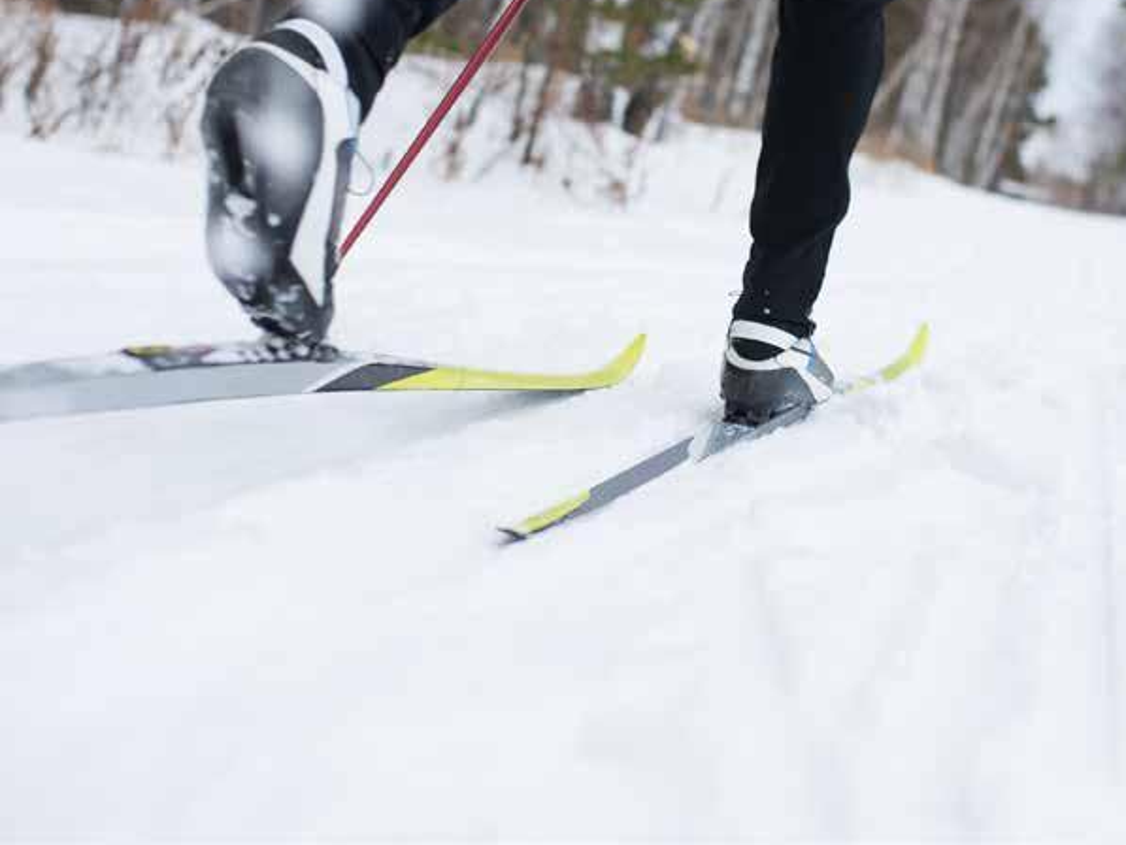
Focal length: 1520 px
Query: How far into the scene is the red ski pole shaft at (470, 70), counting from the camera? Roughly is fine. Tell me briefly.
Result: 1.8 m or so.
Query: Estimate the camera's range to the white and black ski boot at (281, 178). Roughly is fine. Tell me briefly.
Result: Around 1.3 m.
Query: Estimate the white and black ski boot at (281, 178)'s real width, not how big it looks in the image. Roughly is fine. Tell me briefly.
Result: Close to 0.1 m.
Query: I'd like the real length of the white and black ski boot at (281, 178), please. Roughly is fine. Answer in a sentence.
Result: It comes to about 0.3 m.
